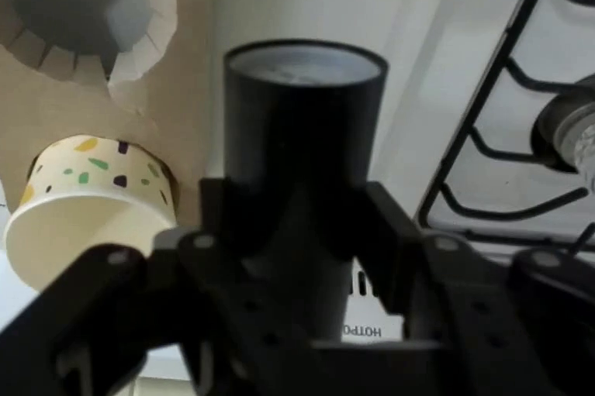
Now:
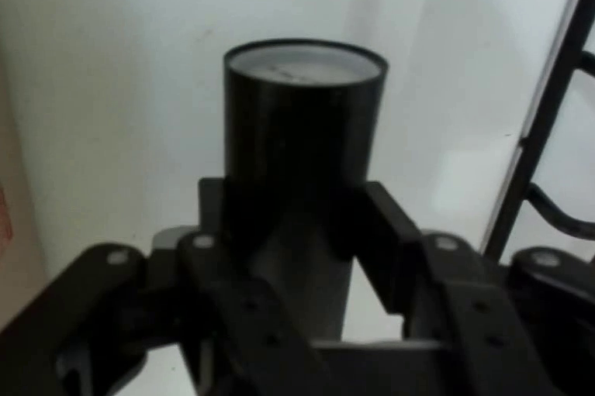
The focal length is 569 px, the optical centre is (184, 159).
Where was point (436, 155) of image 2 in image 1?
[451, 38]
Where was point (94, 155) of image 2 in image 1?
[252, 33]
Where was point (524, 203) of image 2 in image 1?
[503, 71]
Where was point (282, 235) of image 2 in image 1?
moved
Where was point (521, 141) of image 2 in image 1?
[507, 30]
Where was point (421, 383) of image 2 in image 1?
on the gripper
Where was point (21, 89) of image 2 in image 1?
out of view
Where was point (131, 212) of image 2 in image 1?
hidden
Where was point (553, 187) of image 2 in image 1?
[523, 61]
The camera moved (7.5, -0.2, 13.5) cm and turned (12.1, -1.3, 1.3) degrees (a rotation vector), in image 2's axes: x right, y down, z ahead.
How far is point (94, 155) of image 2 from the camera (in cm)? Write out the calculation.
Same point in image 1: (252, 33)
Lens distortion: small
Corrected for the turn = (252, 33) rotated by (-12.1, 1.3, -1.3) degrees = (262, 153)
Disparity in x = 262 - 94 = 168 px
Pixels from centre = 262 - 184 = 78 px
Depth = (focal length * move right - pixels from centre * move ahead) / disparity = (569 * 7.5 - 78 * 13.5) / 168 = (4267.5 - 1053) / 168 = 3214.5 / 168 = 19.1 cm
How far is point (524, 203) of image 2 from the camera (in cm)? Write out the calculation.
Same point in image 1: (503, 71)
Lens distortion: small
Corrected for the turn = (503, 71) rotated by (-12.1, 1.3, -1.3) degrees = (516, 184)
Disparity in y = 184 - 203 = -19 px
Pixels from centre = 184 - 159 = 25 px
Depth = (focal length * move down - pixels from centre * move ahead) / disparity = (569 * (-0.2) - 25 * 13.5) / (-19) = (-113.8 - 337.5) / (-19) = -451.3 / (-19) = 23.8 cm
